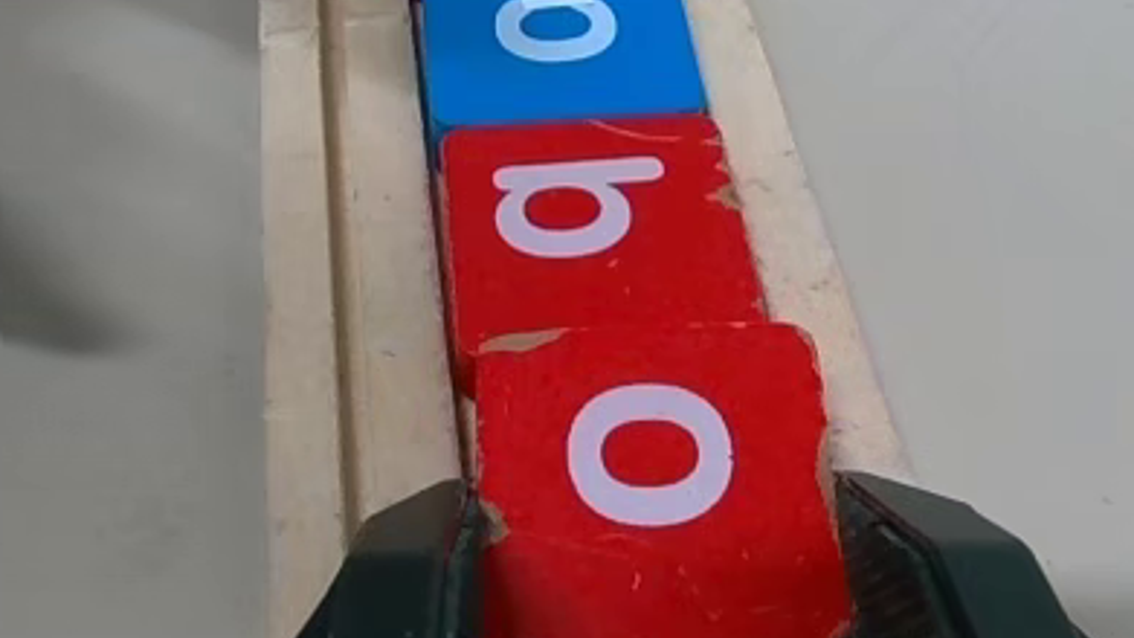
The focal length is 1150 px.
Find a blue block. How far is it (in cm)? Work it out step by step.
Location: (543, 33)
Endpoints: (423, 45), (685, 19)
Size in the image = √((685 - 423)² + (45 - 19)²) = 263 px
True size ≈ 3.1 cm
Depth = focal length × true size / size in the image = 1150 × 3.1 / 263 = 13.6 cm
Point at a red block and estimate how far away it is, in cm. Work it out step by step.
Location: (665, 549)
Endpoints: (489, 511), (831, 500)
Size in the image = √((831 - 489)² + (511 - 500)²) = 342 px
True size ≈ 2.8 cm
Depth = focal length × true size / size in the image = 1150 × 2.8 / 342 = 9.4 cm
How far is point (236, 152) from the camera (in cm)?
13.5
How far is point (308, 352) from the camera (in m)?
0.115
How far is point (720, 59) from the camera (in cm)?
13.7
